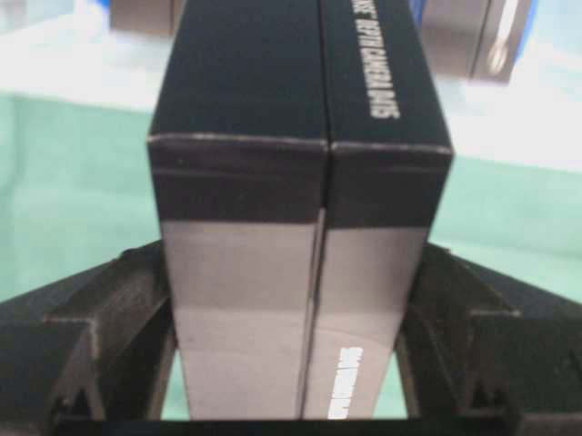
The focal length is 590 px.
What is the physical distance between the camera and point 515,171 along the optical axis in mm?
446

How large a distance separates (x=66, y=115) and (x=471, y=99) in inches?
11.51

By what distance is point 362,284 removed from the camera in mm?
114

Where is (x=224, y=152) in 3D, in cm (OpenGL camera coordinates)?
(-0.9, 1.1, -8.8)

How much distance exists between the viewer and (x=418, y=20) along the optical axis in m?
0.293

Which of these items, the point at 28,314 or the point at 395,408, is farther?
the point at 395,408

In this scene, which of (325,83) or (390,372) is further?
(390,372)

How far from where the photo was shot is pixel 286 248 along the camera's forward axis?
0.343ft

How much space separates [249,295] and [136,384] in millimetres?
31

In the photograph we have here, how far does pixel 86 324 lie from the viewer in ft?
0.297

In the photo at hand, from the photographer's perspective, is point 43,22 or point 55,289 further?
point 43,22

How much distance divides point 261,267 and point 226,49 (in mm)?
39

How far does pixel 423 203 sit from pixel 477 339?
0.076 ft

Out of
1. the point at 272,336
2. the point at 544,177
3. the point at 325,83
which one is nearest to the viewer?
the point at 325,83

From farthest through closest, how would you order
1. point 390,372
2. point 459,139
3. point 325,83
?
point 390,372, point 459,139, point 325,83

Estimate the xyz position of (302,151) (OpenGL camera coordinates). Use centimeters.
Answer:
(0.2, 1.1, -8.8)

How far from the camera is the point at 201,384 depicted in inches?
5.53

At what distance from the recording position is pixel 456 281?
109 mm

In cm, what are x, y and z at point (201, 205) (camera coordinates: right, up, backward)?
(-1.4, 0.3, -9.6)

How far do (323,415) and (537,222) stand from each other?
0.368m

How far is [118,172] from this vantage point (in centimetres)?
45.6

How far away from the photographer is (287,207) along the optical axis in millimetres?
96

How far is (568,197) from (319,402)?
1.233ft
